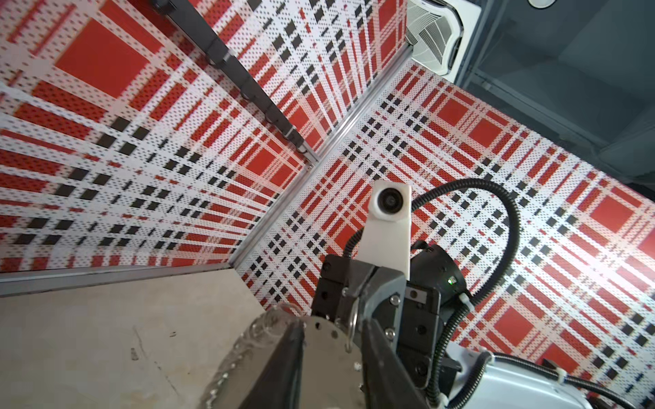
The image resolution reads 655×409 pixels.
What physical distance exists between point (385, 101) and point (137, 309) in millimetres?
854

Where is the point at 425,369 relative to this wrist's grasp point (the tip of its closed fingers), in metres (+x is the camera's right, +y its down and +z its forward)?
(0.066, 0.059, 0.067)

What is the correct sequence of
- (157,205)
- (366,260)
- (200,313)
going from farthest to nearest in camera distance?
(200,313) > (157,205) > (366,260)

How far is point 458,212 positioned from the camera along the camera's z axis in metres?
0.693

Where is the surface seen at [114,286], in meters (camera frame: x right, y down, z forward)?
(-0.424, 0.152, 0.446)

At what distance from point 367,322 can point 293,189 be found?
758 mm

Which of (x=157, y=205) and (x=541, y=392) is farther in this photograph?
(x=157, y=205)

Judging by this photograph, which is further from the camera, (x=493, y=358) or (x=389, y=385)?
(x=493, y=358)

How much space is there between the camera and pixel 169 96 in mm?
377

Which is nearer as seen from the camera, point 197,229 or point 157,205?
point 157,205

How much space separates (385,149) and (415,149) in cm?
9.5

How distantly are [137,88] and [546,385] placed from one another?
656 millimetres

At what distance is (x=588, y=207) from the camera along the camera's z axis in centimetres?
61.4

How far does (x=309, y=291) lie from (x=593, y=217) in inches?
32.32

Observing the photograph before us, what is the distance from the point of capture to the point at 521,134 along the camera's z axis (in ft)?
2.236

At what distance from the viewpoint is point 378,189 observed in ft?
0.661

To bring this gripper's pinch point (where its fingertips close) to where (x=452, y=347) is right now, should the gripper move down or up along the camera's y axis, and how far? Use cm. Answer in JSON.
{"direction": "down", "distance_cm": 12.6}

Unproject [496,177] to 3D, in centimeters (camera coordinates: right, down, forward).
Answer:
(48.4, -6.8, 68.1)

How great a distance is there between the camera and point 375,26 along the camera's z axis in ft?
2.021

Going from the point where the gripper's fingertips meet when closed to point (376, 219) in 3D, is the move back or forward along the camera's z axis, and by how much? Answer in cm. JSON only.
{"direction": "forward", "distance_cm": 11.1}

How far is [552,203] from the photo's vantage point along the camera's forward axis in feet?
2.085

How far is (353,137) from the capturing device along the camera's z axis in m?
0.819

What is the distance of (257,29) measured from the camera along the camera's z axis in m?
0.400

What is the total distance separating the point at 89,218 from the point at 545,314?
1047 mm

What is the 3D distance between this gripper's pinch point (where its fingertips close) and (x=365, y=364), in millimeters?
16

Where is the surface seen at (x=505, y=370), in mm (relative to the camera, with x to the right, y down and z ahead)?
(207, 189, 276)

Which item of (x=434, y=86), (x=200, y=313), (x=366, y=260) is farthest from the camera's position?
(x=434, y=86)
